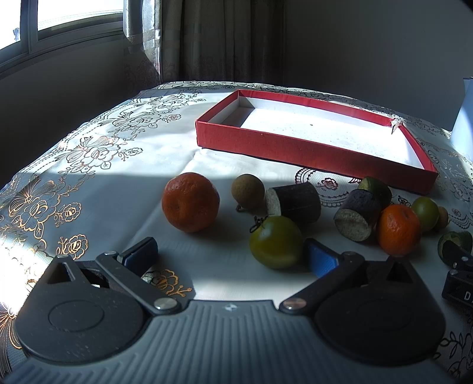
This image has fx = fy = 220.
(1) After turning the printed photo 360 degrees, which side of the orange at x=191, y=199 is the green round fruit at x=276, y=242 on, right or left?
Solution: right
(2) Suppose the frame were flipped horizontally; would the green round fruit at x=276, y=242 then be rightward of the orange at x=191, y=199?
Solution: no
